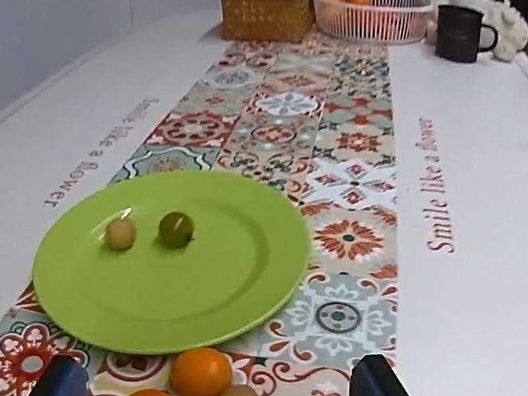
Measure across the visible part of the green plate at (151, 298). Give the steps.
Physical size ≈ 21.5 cm
Edge pixels: (36, 290), (308, 232)
Apparent size = √((308 - 36)² + (290 - 232)²) = 278 px
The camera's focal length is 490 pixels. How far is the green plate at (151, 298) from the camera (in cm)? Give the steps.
Depth = focal length × physical size / apparent size = 490 × 21.5 / 278 = 37.9 cm
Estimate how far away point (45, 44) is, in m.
1.47
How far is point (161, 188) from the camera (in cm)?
45.9
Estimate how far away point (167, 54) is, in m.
0.86
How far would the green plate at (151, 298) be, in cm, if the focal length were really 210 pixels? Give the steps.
Depth = focal length × physical size / apparent size = 210 × 21.5 / 278 = 16.2 cm
